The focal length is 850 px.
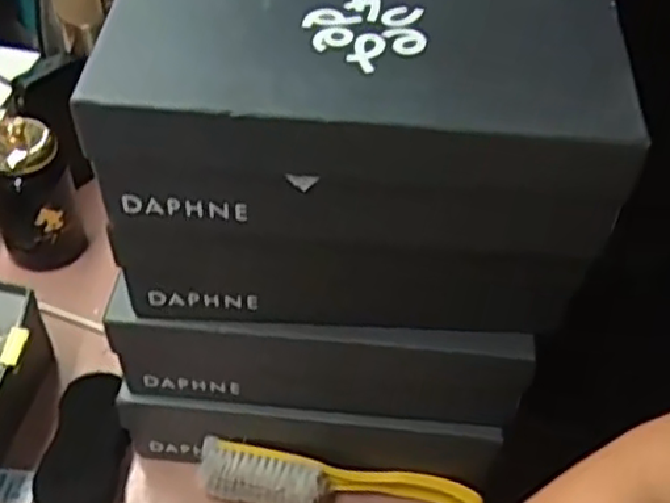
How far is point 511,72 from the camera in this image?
0.544 meters

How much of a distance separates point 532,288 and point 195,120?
234 mm

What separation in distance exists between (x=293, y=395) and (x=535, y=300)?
0.203 metres

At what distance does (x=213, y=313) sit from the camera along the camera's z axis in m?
0.577

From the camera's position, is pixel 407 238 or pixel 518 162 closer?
pixel 518 162

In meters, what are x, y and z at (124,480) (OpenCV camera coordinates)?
(-0.176, 0.191, 0.710)

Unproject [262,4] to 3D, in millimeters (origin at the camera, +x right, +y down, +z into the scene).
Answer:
(-42, -141, 491)

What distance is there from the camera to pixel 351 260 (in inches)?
20.45

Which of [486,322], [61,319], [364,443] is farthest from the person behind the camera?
[61,319]

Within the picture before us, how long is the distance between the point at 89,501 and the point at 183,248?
28.3 centimetres

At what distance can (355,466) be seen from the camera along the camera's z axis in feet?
2.277

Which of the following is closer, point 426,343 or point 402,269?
point 402,269

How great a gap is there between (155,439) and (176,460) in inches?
1.15

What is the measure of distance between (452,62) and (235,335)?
0.781ft

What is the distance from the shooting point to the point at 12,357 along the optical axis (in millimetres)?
669

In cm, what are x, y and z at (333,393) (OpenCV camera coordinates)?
(-0.1, 10.6, 63.4)

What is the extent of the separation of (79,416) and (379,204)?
36.1 centimetres

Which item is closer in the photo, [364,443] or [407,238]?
[407,238]

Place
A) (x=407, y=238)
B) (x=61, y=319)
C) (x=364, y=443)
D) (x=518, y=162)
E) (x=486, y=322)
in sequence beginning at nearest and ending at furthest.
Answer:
(x=518, y=162) < (x=407, y=238) < (x=486, y=322) < (x=364, y=443) < (x=61, y=319)

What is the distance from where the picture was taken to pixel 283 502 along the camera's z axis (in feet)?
2.220

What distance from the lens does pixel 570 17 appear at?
1.793 feet

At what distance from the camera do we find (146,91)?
437 mm

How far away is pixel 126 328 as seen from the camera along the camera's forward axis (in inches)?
23.42
